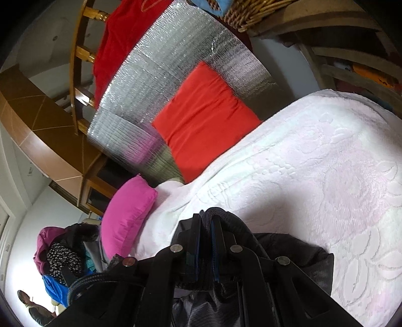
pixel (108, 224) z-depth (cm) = 52.6
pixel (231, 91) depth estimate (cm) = 52.9
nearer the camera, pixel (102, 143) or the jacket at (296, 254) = jacket at (296, 254)
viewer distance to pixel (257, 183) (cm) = 32.8
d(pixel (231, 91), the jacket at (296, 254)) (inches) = 22.4
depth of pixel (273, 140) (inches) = 14.2
